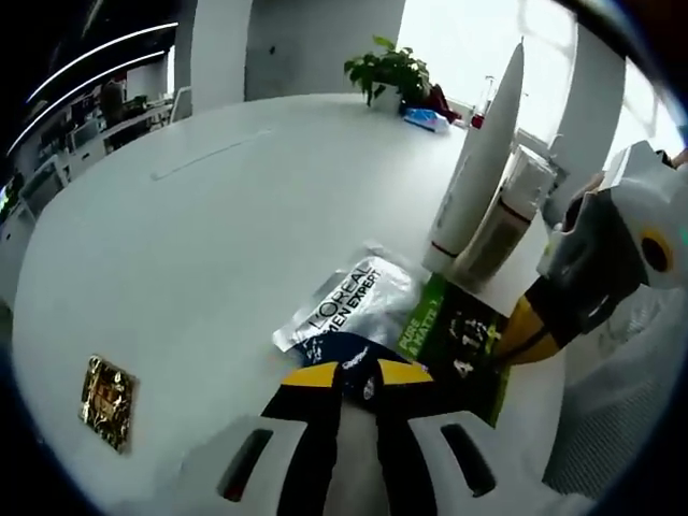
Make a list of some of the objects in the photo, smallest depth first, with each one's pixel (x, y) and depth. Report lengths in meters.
- white squeeze tube: [472, 189], 0.121 m
- green and black packet: [450, 332], 0.145 m
- green potted plant: [387, 79], 0.676 m

